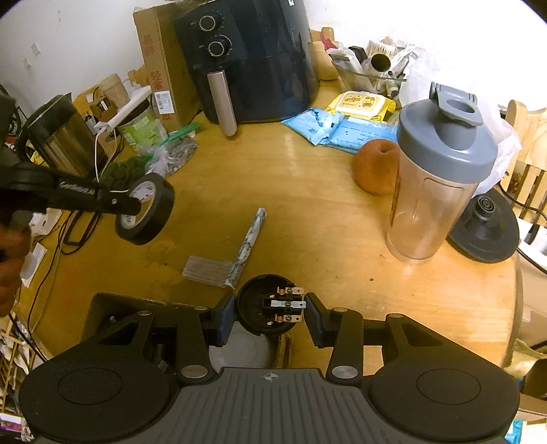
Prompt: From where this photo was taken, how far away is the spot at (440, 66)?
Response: 25.5 centimetres

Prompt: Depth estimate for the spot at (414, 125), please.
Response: 15.9 centimetres

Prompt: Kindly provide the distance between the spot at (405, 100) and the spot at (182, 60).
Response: 46.2 centimetres

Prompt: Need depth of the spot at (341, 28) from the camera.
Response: 51.4 centimetres

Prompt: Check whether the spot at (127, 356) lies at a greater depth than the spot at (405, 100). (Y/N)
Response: N

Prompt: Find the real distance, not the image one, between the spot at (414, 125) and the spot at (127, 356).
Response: 21.4 centimetres

